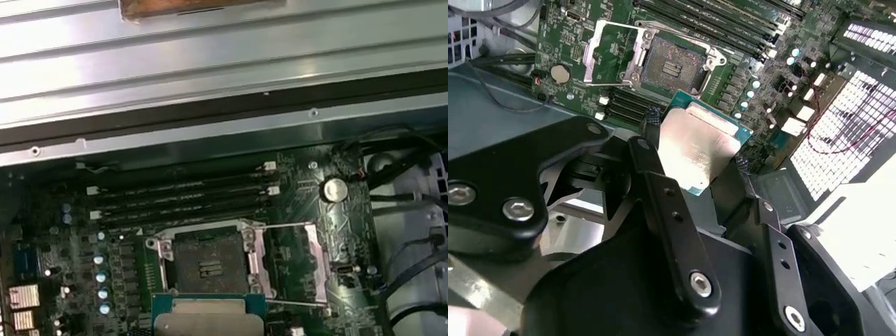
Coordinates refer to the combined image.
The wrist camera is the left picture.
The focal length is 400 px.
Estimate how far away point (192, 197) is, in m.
0.339
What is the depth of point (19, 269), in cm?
32.9
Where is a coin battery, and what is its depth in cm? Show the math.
Pixel: (334, 189)
Endpoints: (321, 190), (348, 190)
Apparent span = 348 - 321 = 27 px
True span ≈ 2.3 cm
Depth = focal length · true span / apparent span = 400 · 2.3 / 27 = 34.1 cm
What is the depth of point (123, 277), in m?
0.330
